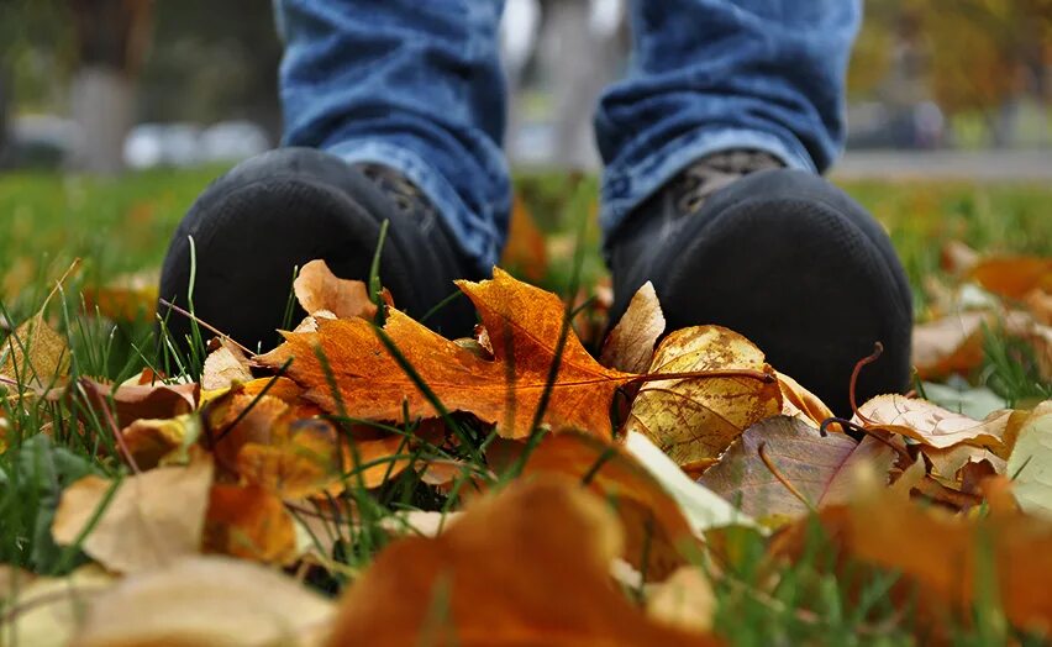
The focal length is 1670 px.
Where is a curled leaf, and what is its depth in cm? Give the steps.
Pixel: (137, 516)
Edges: (52, 532), (208, 503)
Span in the image = √((208 − 52)² + (532 − 503)²) = 159 px
Physical span ≈ 4.3 cm
Distance from the camera = focal length × physical span / span in the image = 1670 × 4.3 / 159 = 45.2 cm
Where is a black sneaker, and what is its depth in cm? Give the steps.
Pixel: (301, 232)
Edges: (168, 250), (450, 240)
Span in the image = √((450 − 168)² + (250 − 240)²) = 282 px
Physical span ≈ 10.4 cm
Distance from the camera = focal length × physical span / span in the image = 1670 × 10.4 / 282 = 61.6 cm
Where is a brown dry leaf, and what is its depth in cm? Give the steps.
Pixel: (461, 368)
Edges: (257, 357), (635, 375)
Span in the image = √((635 − 257)² + (375 − 357)²) = 378 px
Physical span ≈ 12.0 cm
Distance from the camera = focal length × physical span / span in the image = 1670 × 12.0 / 378 = 53.0 cm
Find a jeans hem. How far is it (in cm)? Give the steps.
Pixel: (680, 158)
Edges: (601, 195), (799, 143)
Span in the image = √((799 − 601)² + (195 − 143)²) = 205 px
Physical span ≈ 8.7 cm
Distance from the camera = focal length × physical span / span in the image = 1670 × 8.7 / 205 = 70.9 cm
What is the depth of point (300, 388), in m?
0.524
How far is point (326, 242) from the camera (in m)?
0.612
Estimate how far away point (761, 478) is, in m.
0.507
